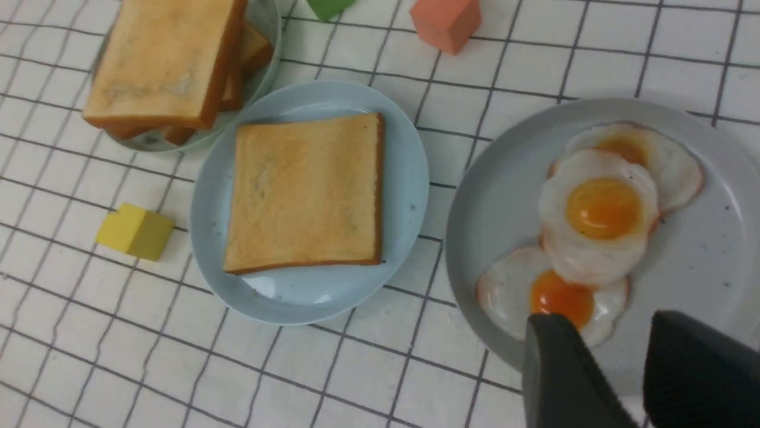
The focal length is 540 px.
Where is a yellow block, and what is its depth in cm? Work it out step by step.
Position in the image: (135, 229)
Edge pixels: (127, 253), (143, 208)
Apparent size = √((143 − 127)² + (253 − 208)²) = 48 px
Physical size ≈ 3.6 cm
Distance from the camera = focal length × physical size / apparent size = 540 × 3.6 / 48 = 40.5 cm
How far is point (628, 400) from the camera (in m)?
0.310
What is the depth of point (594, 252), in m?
0.326
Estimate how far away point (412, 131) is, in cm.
38.5
